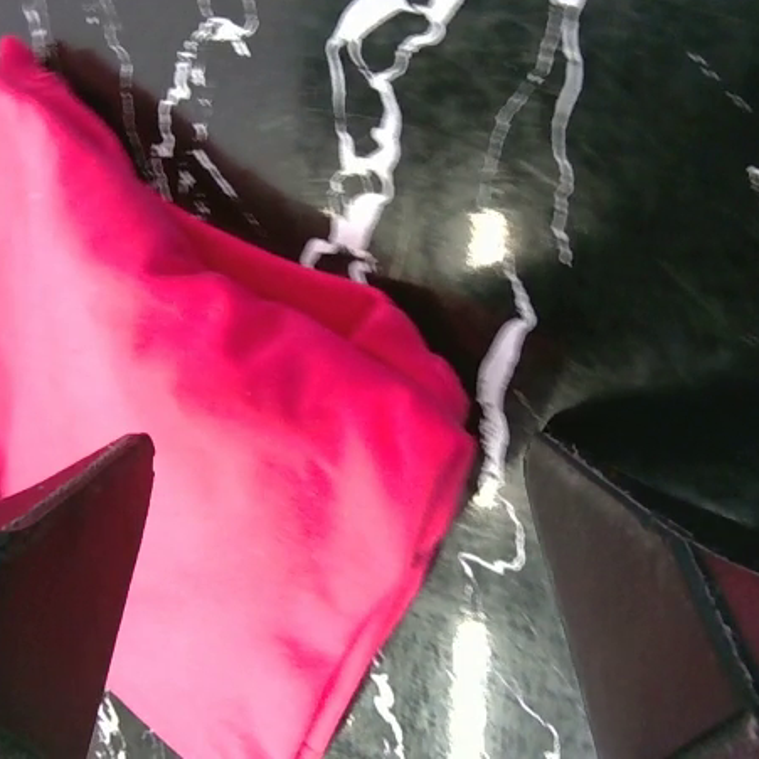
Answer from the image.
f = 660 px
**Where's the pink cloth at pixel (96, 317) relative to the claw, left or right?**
left

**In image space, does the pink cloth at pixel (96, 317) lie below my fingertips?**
no

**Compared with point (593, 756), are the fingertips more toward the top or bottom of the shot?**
top

